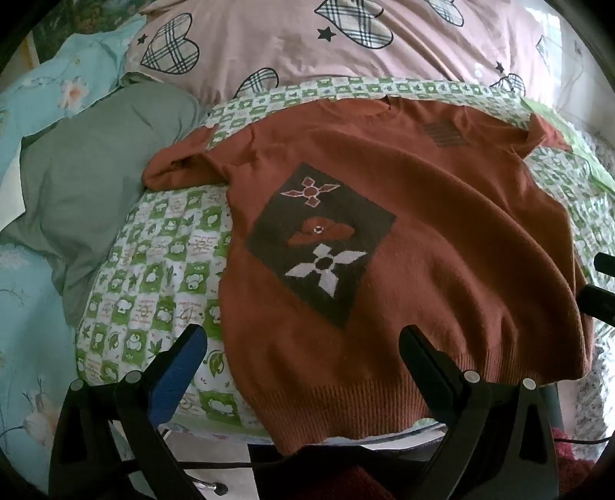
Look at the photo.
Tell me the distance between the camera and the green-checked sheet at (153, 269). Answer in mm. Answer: It's 278mm away.
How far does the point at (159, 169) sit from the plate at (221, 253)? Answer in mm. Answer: I can't see the plate here.
